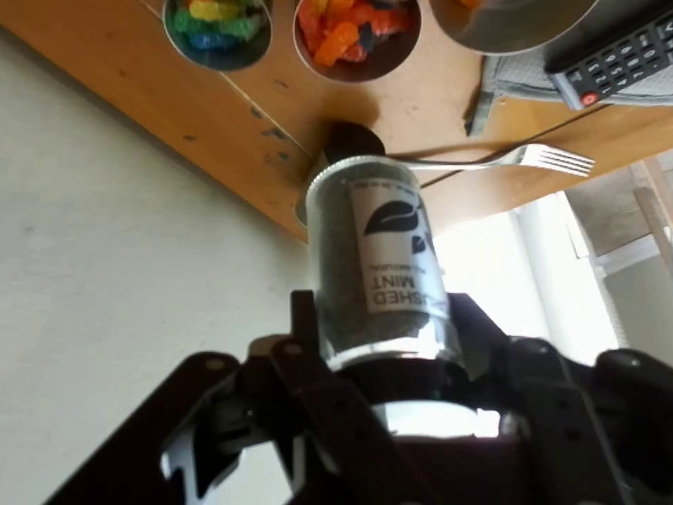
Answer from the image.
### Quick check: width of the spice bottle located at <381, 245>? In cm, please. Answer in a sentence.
The spice bottle located at <381, 245> has a width of 3.7 cm.

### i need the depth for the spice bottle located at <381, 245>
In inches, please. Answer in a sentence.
The camera sees the spice bottle located at <381, 245> at a depth of 5.8 in.

